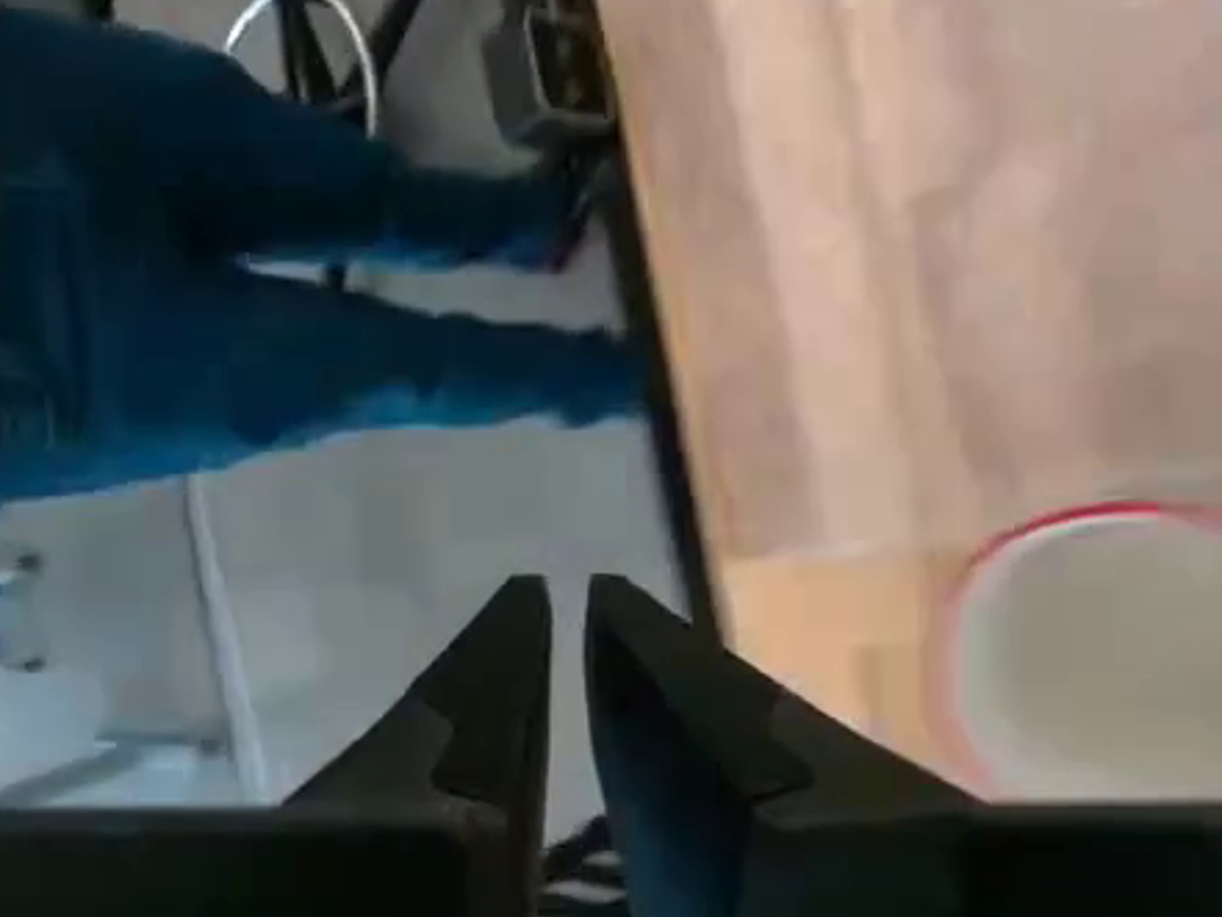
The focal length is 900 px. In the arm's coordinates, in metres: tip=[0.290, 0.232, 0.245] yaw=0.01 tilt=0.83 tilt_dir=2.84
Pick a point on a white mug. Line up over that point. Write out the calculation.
White mug: pixel (1145, 644)
Where the gripper would land: (1084, 457)
Offset right in the picture ~ 0.020 m
Offset up in the picture ~ -0.056 m
Picture right, in the arm's axes = (cos(yaw), sin(yaw)) = (cos(0.01), sin(0.01)) = (1.000, 0.010)
Picture up, in the arm's axes = (-sin(yaw), cos(yaw)) = (-0.010, 1.000)
Move = offset right * picture right + offset up * picture up = 0.020 * (1.000, 0.010) + (-0.056) * (-0.010, 1.000) = (0.021, -0.056) m
New position = tip + move = (0.290, 0.232) + (0.021, -0.056) = (0.311, 0.176) m
Length of the move = sqrt(0.021**2 + (-0.056)**2) = 0.060 m
Already lined up (within 0.02 m)? 0.060 >= 0.02, so no
